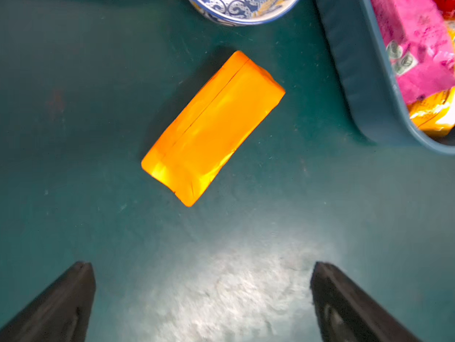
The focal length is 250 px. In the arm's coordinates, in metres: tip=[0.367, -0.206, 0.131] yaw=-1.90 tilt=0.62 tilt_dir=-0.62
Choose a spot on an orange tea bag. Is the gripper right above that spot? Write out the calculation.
Orange tea bag: at (233, 103)
Going straight down, the gripper lands at: (177, 221)
Gap right in the image ≈ 0.043 m
Gap up in the image ≈ 0.092 m
Image right, in the arm's axes = (cos(yaw), sin(yaw)) = (cos(-1.90), sin(-1.90)) = (-0.323, -0.946)
Image up, in the arm's axes = (-sin(yaw), cos(yaw)) = (0.946, -0.323)
Move = gap right × image right + gap up × image up = 0.043 × (-0.323, -0.946) + 0.092 × (0.946, -0.323) = (0.073, -0.070) m
New position = tip + move = (0.367, -0.206) + (0.073, -0.070) = (0.440, -0.276) m
Length of the move = √(0.073² + (-0.070)²) = 0.101 m
Lined up (within 0.02 m)? 0.101 ≥ 0.02, so no
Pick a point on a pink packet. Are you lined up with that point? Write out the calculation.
Pink packet: at (410, 21)
Going straight down, the gripper lands at: (177, 221)
Gap right in the image ≈ 0.155 m
Gap up in the image ≈ 0.137 m
Image right, in the arm's axes = (cos(yaw), sin(yaw)) = (cos(-1.90), sin(-1.90)) = (-0.323, -0.946)
Image up, in the arm's axes = (-sin(yaw), cos(yaw)) = (0.946, -0.323)
Move = gap right × image right + gap up × image up = 0.155 × (-0.323, -0.946) + 0.137 × (0.946, -0.323) = (0.080, -0.191) m
New position = tip + move = (0.367, -0.206) + (0.080, -0.191) = (0.447, -0.397) m
Length of the move = √(0.080² + (-0.191)²) = 0.207 m
Lined up (within 0.02 m)? 0.207 ≥ 0.02, so no
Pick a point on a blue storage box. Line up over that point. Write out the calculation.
Blue storage box: at (376, 120)
Going straight down, the gripper lands at: (177, 221)
Gap right in the image ≈ 0.169 m
Gap up in the image ≈ 0.080 m
Image right, in the arm's axes = (cos(yaw), sin(yaw)) = (cos(-1.90), sin(-1.90)) = (-0.323, -0.946)
Image up, in the arm's axes = (-sin(yaw), cos(yaw)) = (0.946, -0.323)
Move = gap right × image right + gap up × image up = 0.169 × (-0.323, -0.946) + 0.080 × (0.946, -0.323) = (0.021, -0.186) m
New position = tip + move = (0.367, -0.206) + (0.021, -0.186) = (0.388, -0.392) m
Length of the move = √(0.021² + (-0.186)²) = 0.187 m
Lined up before the move (within 0.02 m)? 0.187 ≥ 0.02, so no
